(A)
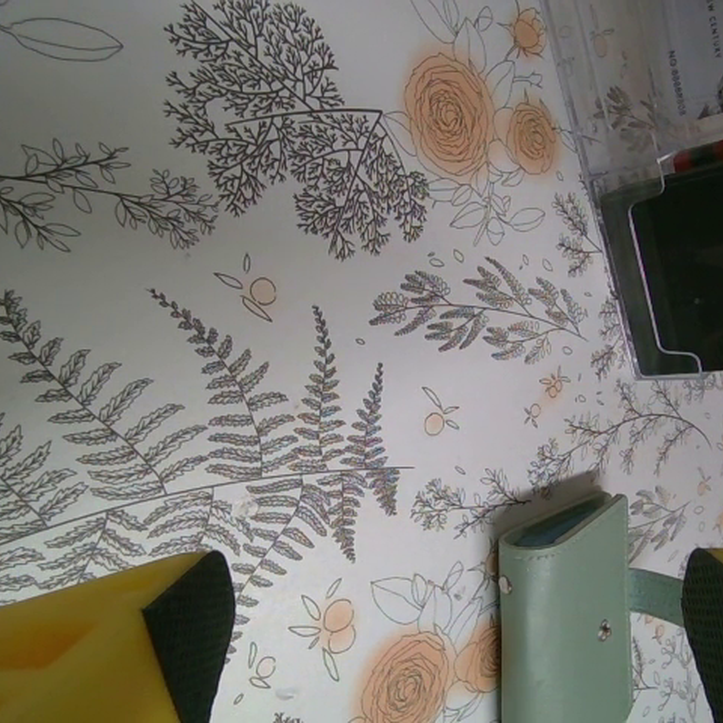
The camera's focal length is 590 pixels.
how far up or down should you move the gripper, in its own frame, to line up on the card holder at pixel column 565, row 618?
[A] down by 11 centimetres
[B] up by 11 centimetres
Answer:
[A] down by 11 centimetres
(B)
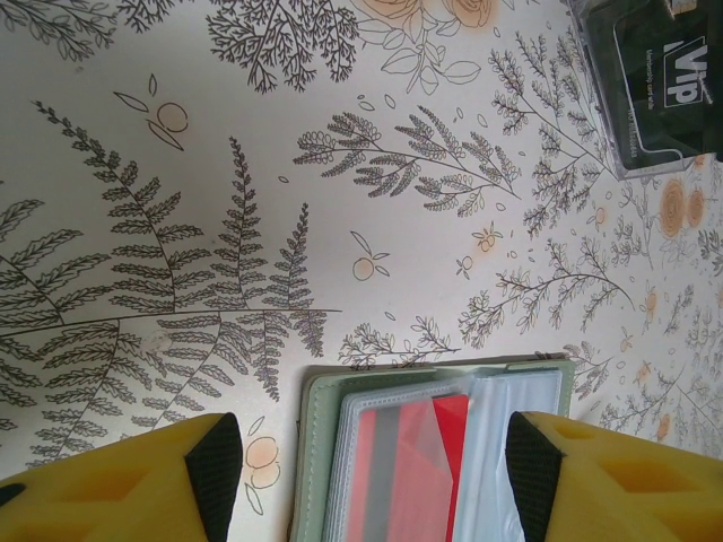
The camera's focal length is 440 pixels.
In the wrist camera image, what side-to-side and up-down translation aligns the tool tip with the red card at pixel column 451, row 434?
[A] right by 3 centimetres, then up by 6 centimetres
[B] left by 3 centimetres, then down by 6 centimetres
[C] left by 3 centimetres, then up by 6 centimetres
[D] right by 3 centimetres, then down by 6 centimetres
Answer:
[D] right by 3 centimetres, then down by 6 centimetres
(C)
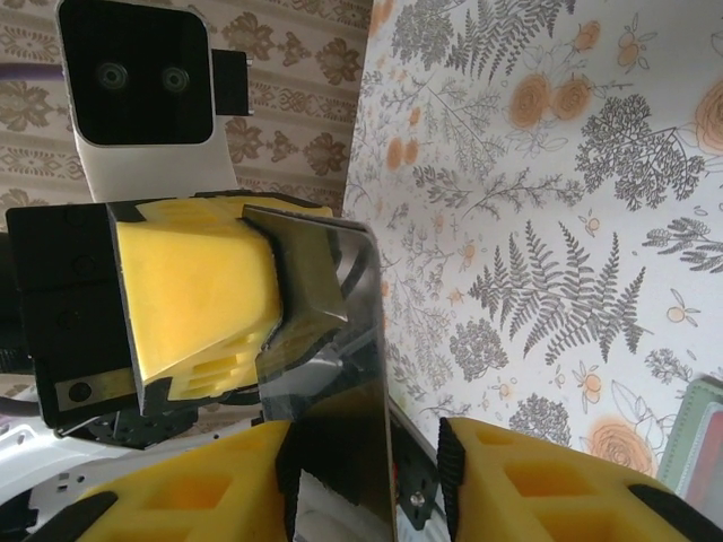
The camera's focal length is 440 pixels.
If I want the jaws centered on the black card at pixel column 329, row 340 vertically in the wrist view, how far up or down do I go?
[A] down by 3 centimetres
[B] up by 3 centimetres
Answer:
[B] up by 3 centimetres
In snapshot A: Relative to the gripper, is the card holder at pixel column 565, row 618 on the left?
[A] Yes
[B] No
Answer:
[B] No
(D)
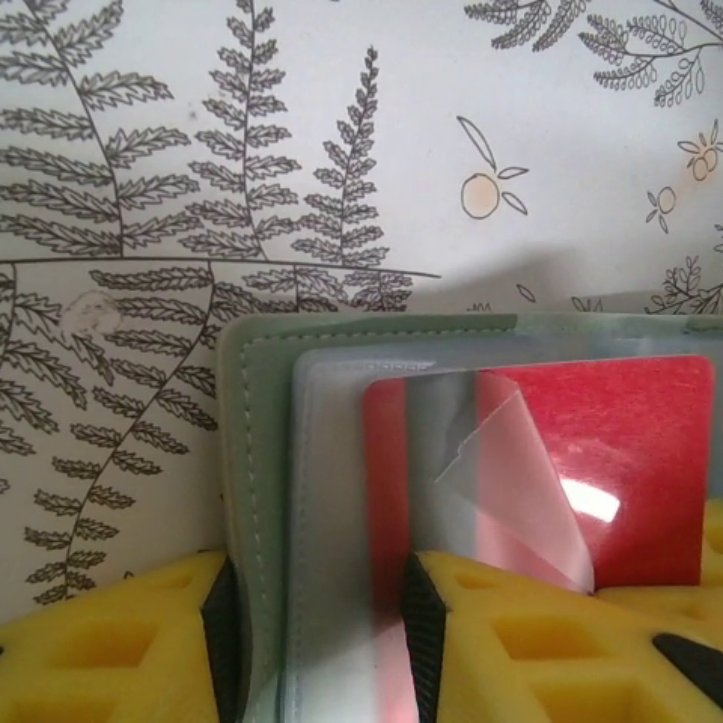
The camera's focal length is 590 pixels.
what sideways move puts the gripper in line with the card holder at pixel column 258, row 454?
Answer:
Left by 1 centimetre.
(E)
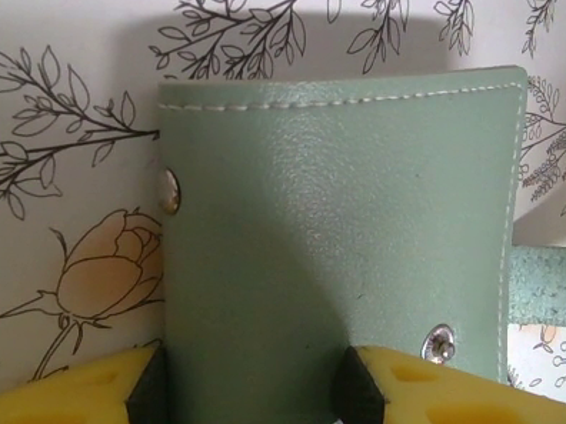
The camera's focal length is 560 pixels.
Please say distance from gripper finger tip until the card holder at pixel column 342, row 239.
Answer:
3 centimetres.
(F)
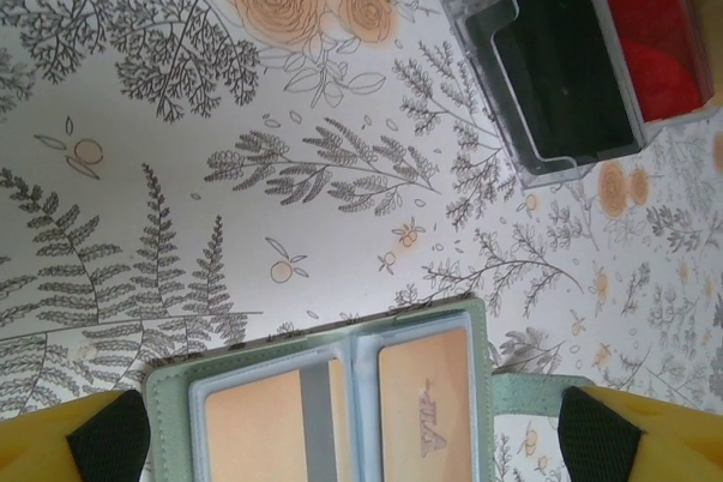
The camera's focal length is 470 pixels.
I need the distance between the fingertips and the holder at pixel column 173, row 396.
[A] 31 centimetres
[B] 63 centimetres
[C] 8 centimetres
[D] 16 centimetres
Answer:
[C] 8 centimetres
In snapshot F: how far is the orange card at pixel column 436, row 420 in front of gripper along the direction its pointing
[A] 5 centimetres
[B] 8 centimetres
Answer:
[B] 8 centimetres
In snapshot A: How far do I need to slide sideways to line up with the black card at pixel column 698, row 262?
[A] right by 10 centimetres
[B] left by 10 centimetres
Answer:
[A] right by 10 centimetres
